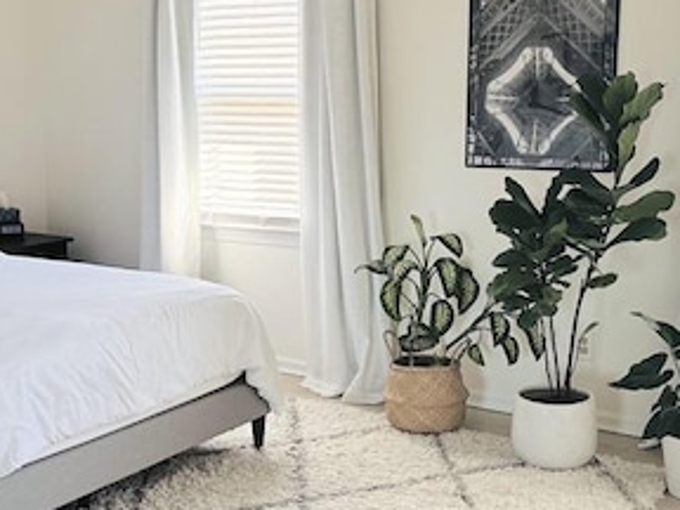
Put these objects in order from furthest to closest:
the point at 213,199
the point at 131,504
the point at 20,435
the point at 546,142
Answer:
the point at 213,199
the point at 546,142
the point at 131,504
the point at 20,435

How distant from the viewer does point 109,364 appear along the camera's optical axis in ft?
11.0

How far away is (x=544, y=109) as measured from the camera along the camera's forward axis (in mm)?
4264

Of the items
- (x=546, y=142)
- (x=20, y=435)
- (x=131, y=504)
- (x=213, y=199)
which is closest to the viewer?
(x=20, y=435)

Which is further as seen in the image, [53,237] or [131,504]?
[53,237]

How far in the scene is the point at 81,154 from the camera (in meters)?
5.61

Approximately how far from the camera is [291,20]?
492 cm

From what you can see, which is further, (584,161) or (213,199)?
(213,199)

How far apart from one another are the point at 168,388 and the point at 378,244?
1407 millimetres

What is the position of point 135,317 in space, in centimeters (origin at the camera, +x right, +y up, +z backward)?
(-69, -21, -351)

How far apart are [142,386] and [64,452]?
352 mm

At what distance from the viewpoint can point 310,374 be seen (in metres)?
4.95

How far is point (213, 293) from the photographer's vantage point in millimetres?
3858

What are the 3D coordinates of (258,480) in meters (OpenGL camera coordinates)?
(-0.30, -0.83, -3.81)

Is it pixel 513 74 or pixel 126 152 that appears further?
pixel 126 152

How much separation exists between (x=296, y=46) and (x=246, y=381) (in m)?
1.75

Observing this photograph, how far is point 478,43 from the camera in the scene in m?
4.39

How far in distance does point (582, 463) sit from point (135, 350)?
1.72m

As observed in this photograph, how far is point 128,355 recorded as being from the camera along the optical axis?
3.42 m

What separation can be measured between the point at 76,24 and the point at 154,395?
2.73 metres

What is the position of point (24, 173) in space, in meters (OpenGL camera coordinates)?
(-1.73, 0.45, -5.67)

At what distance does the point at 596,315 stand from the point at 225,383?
156 cm

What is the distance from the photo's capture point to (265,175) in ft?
16.8
